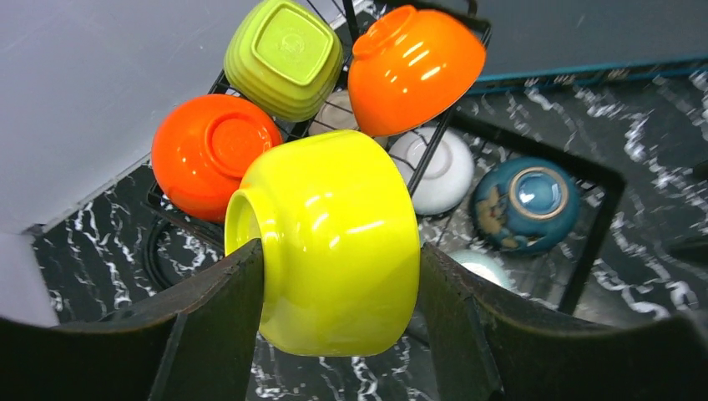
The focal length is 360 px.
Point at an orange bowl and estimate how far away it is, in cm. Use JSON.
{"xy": [419, 52], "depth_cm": 25.3}
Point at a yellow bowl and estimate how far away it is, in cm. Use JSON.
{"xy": [321, 200], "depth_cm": 13.3}
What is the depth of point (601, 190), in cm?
47.7
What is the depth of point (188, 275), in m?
0.56
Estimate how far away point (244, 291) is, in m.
0.11
